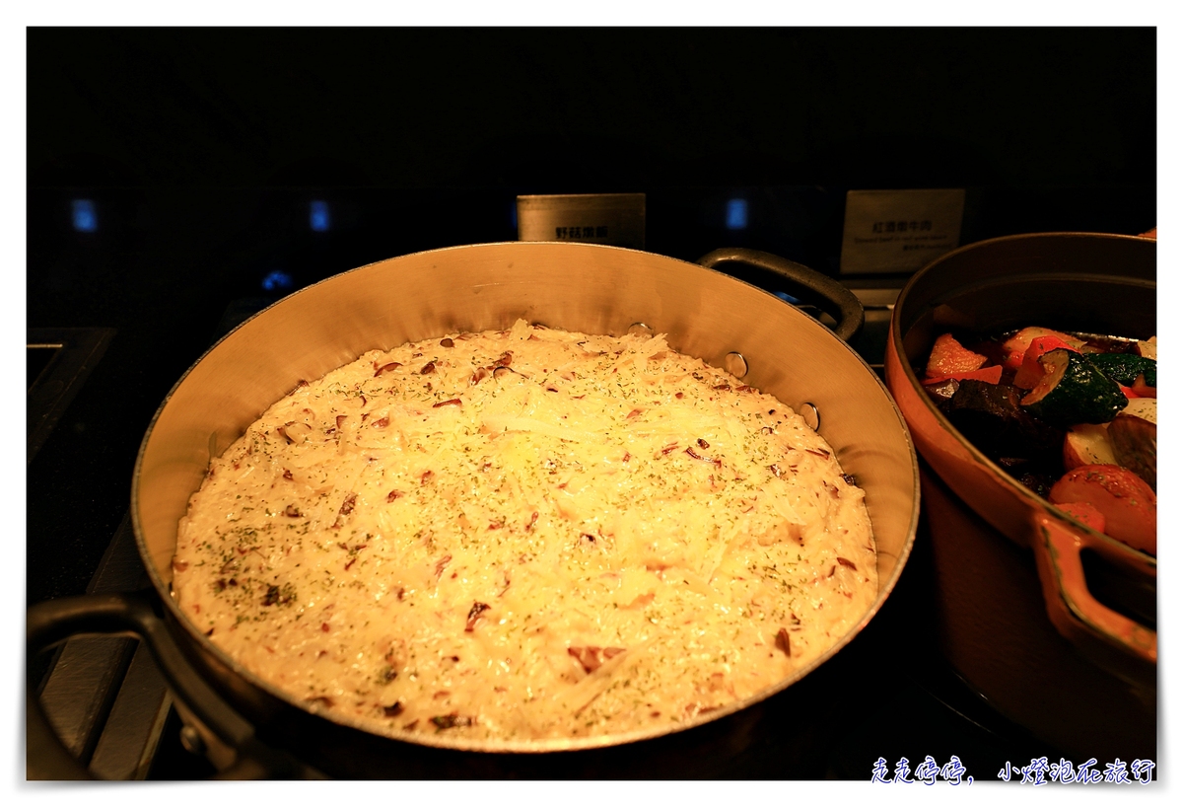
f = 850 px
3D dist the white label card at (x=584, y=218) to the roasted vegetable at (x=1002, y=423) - 25.1 centimeters.
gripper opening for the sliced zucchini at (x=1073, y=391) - 3.6 centimeters.
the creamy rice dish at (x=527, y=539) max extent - 29.2 centimeters.
